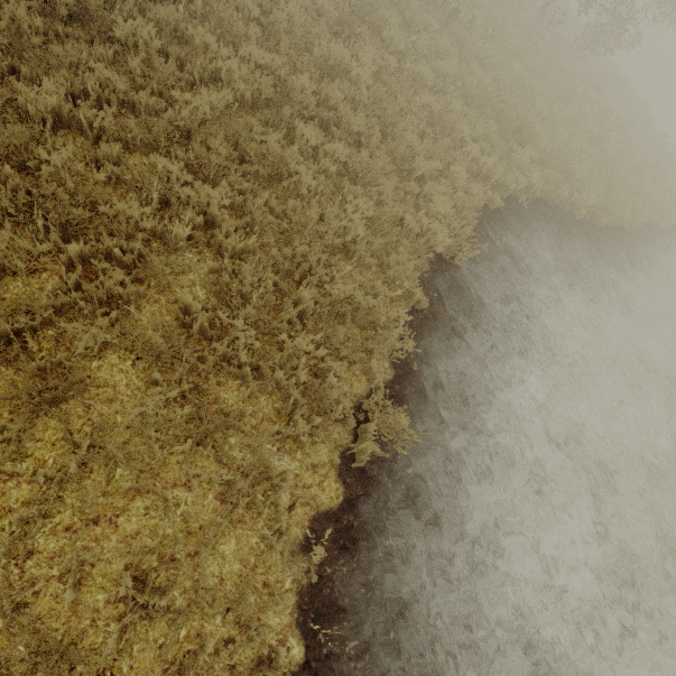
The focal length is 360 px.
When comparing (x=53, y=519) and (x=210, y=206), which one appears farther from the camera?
(x=210, y=206)

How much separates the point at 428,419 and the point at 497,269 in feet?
14.2

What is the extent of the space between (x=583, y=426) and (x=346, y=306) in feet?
18.6

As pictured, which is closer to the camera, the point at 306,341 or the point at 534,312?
the point at 306,341

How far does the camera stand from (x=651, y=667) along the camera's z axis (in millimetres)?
5450

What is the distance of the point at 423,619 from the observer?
4039 millimetres

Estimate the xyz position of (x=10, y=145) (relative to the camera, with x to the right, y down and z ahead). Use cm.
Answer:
(-334, -197, 367)

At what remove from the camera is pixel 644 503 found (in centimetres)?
705

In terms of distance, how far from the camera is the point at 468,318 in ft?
21.8

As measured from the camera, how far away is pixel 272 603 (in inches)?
132

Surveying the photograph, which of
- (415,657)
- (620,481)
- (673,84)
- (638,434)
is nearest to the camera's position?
(415,657)

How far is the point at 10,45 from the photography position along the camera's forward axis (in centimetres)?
450

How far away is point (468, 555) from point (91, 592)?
4.15 metres

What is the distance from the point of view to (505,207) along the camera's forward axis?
919 centimetres

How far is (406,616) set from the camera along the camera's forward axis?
396 cm

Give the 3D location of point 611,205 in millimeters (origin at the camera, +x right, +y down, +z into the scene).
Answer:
(8770, -4242, 11479)

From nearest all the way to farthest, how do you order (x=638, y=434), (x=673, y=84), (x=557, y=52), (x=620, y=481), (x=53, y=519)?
(x=53, y=519) < (x=620, y=481) < (x=638, y=434) < (x=557, y=52) < (x=673, y=84)

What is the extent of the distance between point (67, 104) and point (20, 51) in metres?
1.18

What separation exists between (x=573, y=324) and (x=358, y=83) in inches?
289

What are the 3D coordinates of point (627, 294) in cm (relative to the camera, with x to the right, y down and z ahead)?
(874, -132, 1083)

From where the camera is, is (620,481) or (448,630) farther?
(620,481)

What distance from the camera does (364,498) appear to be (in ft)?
14.0
